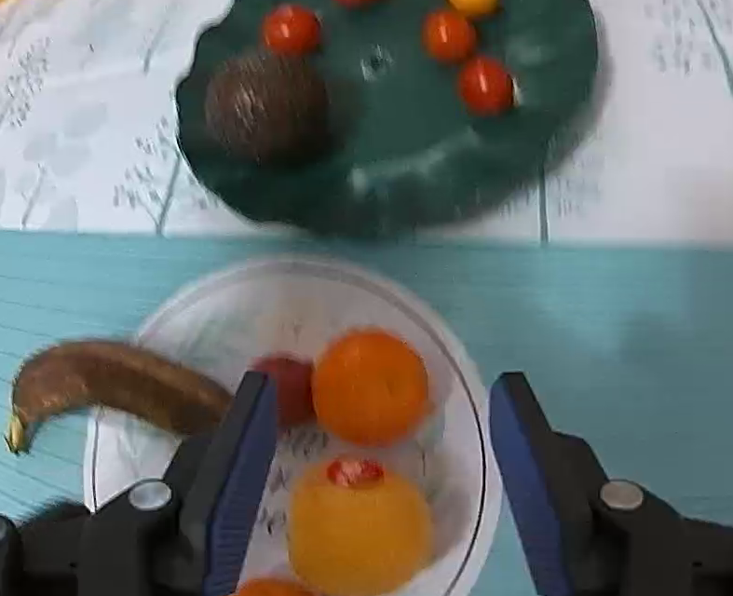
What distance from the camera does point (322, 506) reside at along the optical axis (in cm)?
18.5

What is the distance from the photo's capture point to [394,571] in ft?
0.58

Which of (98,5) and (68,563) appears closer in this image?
(68,563)

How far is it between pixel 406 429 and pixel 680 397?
114mm

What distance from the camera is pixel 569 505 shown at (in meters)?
0.08

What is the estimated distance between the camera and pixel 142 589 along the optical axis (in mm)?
63

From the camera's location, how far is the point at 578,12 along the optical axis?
0.26 metres

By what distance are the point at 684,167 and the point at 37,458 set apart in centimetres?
37.5

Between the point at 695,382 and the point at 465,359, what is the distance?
10.0 cm

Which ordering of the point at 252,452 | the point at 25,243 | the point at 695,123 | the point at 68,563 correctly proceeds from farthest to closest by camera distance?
the point at 25,243
the point at 695,123
the point at 252,452
the point at 68,563

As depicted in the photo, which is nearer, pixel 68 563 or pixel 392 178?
pixel 68 563

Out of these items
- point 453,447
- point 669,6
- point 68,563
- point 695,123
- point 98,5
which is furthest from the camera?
point 98,5

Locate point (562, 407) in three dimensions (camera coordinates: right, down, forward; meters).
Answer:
(0.080, 0.046, 0.222)

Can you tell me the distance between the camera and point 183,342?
0.28 m

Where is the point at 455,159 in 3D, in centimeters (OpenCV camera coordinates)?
(4.4, -6.7, 26.9)

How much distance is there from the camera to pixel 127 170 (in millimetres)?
335

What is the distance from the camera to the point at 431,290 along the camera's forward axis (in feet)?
0.84

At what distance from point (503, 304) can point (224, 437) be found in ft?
0.56

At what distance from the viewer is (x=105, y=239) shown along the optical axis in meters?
0.32

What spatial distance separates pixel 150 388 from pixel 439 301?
0.440 ft

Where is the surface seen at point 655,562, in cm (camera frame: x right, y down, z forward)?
(3.8, 3.7, 6.4)

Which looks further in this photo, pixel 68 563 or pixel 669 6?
pixel 669 6

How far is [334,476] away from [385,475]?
1.8cm
